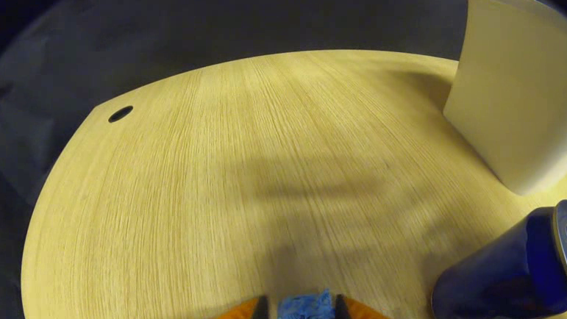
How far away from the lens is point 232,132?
0.845 ft

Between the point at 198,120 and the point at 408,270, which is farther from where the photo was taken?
the point at 198,120

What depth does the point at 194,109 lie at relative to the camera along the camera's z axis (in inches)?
12.04

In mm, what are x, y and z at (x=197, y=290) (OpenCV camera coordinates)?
(-62, 99, 131)

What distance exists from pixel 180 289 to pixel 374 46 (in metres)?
0.58

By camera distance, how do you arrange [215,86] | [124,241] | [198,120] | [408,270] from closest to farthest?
[408,270] < [124,241] < [198,120] < [215,86]

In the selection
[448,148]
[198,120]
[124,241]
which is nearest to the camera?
[124,241]

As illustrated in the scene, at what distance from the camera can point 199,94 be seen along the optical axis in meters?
0.34

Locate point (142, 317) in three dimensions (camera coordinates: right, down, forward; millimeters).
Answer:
(-111, 124, 114)

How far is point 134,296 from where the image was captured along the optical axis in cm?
12.6

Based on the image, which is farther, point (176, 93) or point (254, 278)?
point (176, 93)

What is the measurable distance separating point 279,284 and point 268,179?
0.10 m

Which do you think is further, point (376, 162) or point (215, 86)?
point (215, 86)

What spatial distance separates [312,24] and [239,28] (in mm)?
140

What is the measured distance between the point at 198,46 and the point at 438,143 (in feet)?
1.40

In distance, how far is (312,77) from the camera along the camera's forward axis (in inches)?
13.73

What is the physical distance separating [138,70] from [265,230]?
0.44m

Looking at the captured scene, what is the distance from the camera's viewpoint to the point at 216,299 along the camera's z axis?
0.412ft

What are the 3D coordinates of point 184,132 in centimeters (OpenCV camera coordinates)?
(-11.9, -4.1, 26.9)

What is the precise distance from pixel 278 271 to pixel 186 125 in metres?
0.23

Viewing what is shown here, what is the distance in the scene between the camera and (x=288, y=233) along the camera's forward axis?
0.16 meters

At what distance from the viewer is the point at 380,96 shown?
0.30 m

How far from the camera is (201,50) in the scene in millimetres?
389
